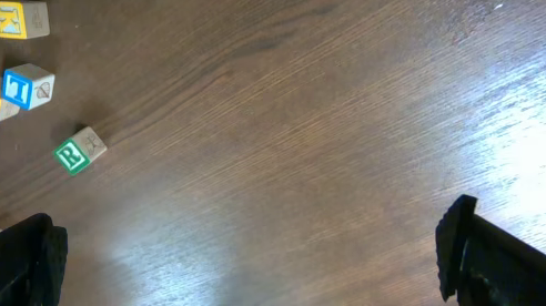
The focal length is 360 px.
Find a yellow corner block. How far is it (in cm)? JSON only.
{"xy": [8, 10], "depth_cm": 30.4}
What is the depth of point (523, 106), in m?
0.27
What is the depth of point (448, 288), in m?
0.09
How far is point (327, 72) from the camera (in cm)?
29.5
